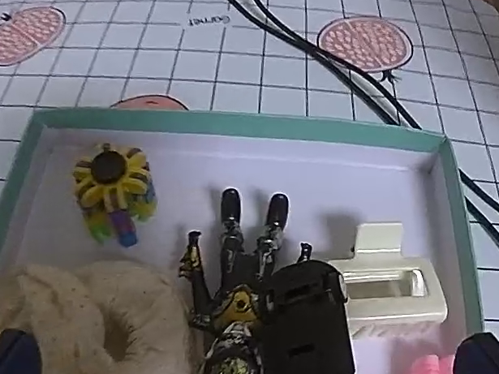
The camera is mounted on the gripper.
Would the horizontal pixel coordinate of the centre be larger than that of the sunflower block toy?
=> Yes.
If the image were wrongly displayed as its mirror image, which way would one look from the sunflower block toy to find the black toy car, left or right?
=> Left.
